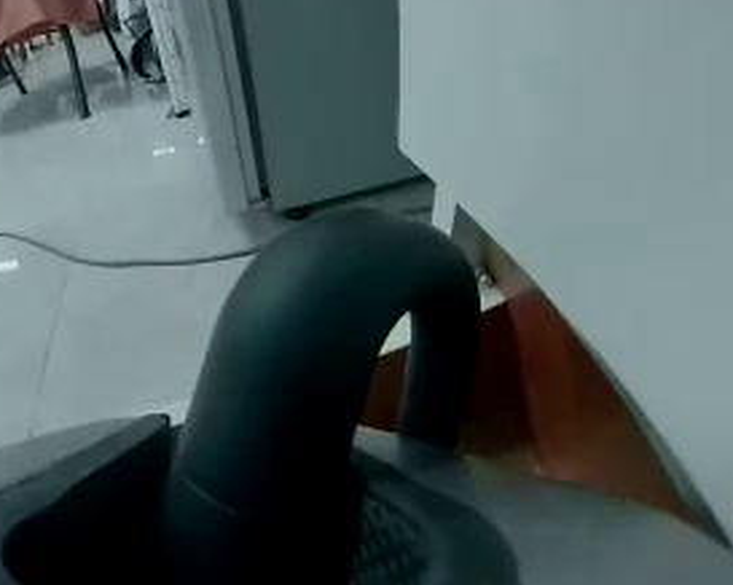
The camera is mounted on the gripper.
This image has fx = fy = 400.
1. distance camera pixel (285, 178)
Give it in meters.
I'd say 0.495 meters.
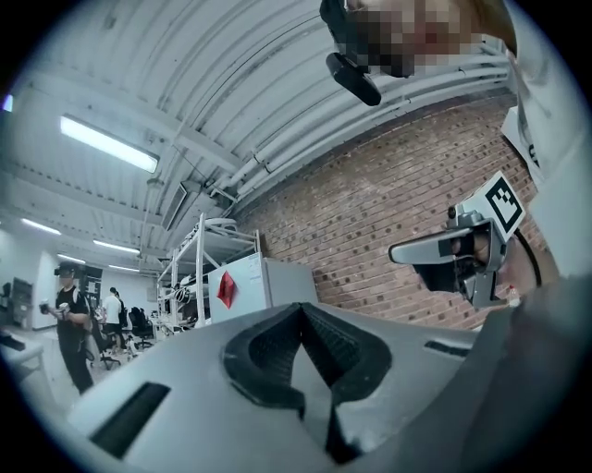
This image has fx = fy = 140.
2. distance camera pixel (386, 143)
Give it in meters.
I'd say 1.000 meters.
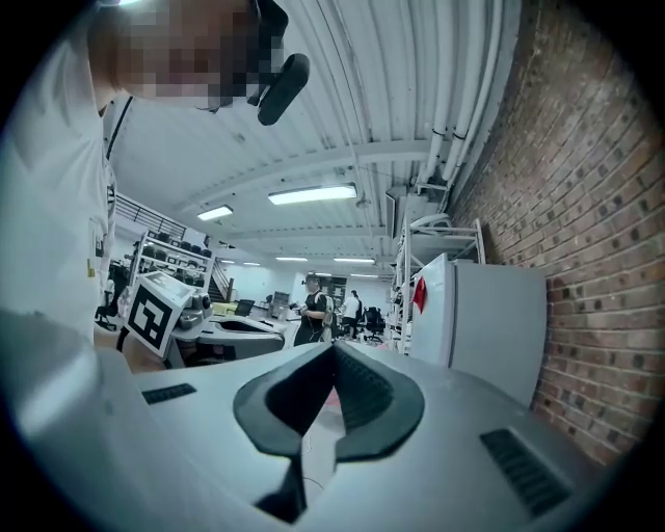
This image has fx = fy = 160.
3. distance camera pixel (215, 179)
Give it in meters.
I'd say 2.116 meters.
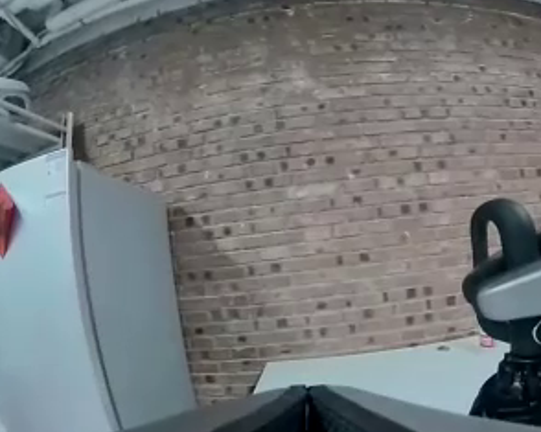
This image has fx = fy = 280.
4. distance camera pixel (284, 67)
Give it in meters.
I'd say 1.226 meters.
